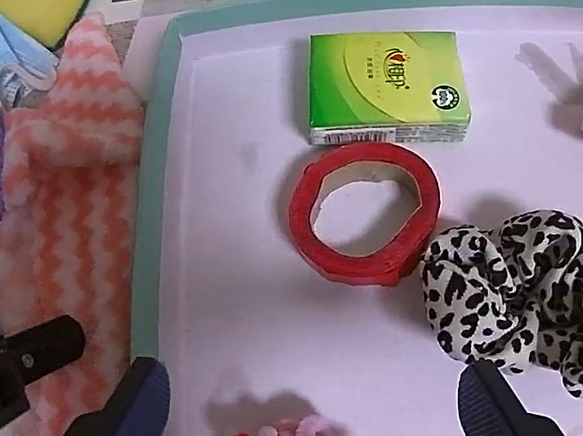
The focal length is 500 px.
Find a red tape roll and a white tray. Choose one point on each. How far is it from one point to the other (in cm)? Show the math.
Red tape roll: at (361, 162), depth: about 19.1 cm
White tray: at (257, 339), depth: about 18.7 cm
Difference across the image: about 7.8 cm
Depth difference = 19.1 - 18.7 = 0.4 cm
Straight-line distance = sqrt(difference across the image^2 + depth difference^2) = sqrt(7.8^2 + 0.4^2) = 7.8 cm
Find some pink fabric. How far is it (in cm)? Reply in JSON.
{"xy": [56, 254], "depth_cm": 19.8}
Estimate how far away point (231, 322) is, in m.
0.190
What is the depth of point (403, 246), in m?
0.176
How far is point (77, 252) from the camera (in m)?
0.198
